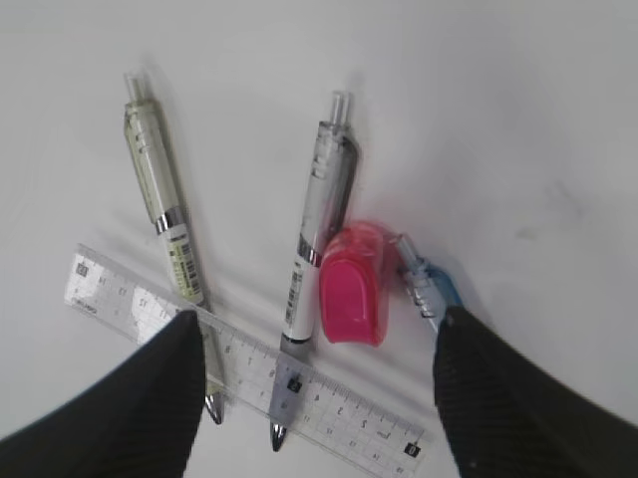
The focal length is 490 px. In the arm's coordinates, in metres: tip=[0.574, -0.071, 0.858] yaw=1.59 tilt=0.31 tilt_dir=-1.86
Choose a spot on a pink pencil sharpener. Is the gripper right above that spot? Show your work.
Pink pencil sharpener: pixel (355, 285)
Going straight down, the gripper lands at: (345, 269)
Error right in the image ≈ 0.004 m
Error up in the image ≈ -0.004 m
Image right, in the arm's axes = (cos(yaw), sin(yaw)) = (cos(1.59), sin(1.59)) = (-0.019, 1.000)
Image up, in the arm's axes = (-sin(yaw), cos(yaw)) = (-1.000, -0.019)
Move = error right × image right + error up × image up = 0.004 × (-0.019, 1.000) + (-0.004) × (-1.000, -0.019) = (0.004, 0.004) m
New position = tip + move = (0.574, -0.071) + (0.004, 0.004) = (0.578, -0.067) m
Length of the move = √(0.004² + 0.004²) = 0.006 m
Lined up (within 0.02 m)? 0.006 < 0.02, so yes
